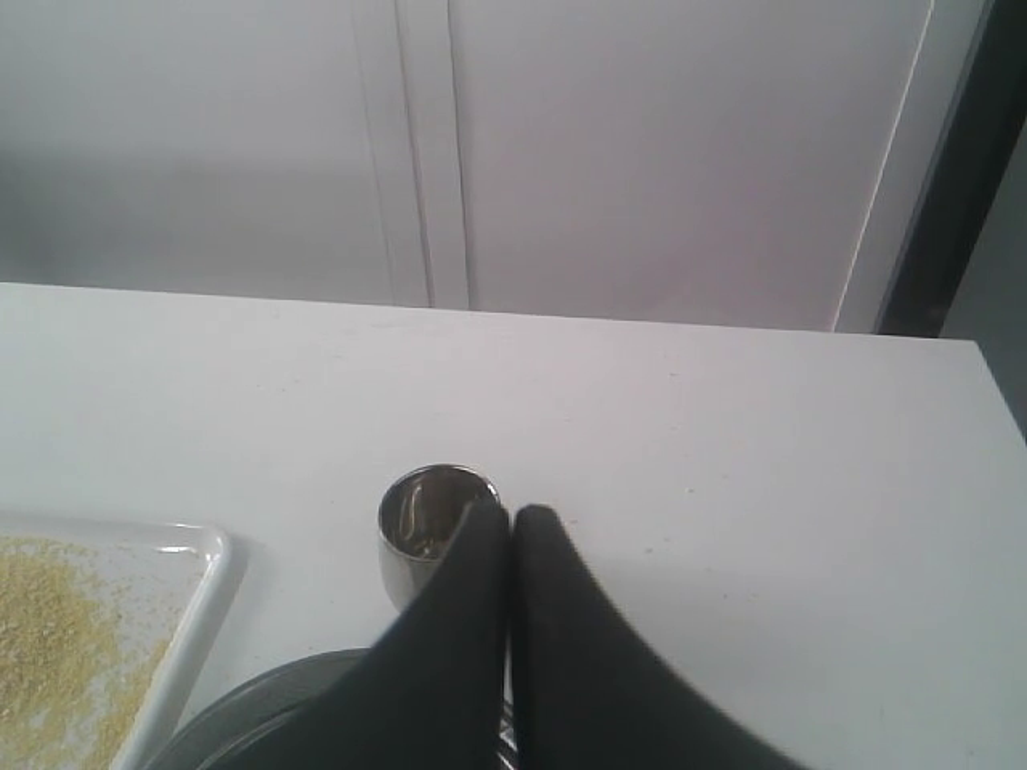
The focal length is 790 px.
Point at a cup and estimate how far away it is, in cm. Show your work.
Location: (416, 517)
Edge pixels: (381, 566), (468, 468)
Span in the image = √((468 − 381)² + (566 − 468)²) = 131 px
Physical span ≈ 7.4 cm
Distance from the camera = focal length × physical span / span in the image = 790 × 7.4 / 131 = 44.6 cm
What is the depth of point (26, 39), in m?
1.124
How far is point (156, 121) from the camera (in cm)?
116.7
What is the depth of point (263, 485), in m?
0.575
